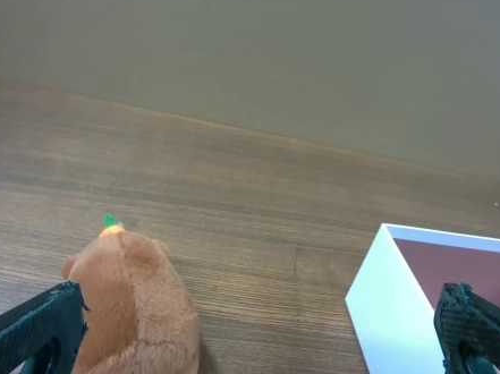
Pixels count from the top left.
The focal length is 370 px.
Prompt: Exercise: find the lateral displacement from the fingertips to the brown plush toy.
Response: Something like 6.1 cm to the left.

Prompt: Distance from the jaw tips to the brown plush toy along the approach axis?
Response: 6.2 cm forward.

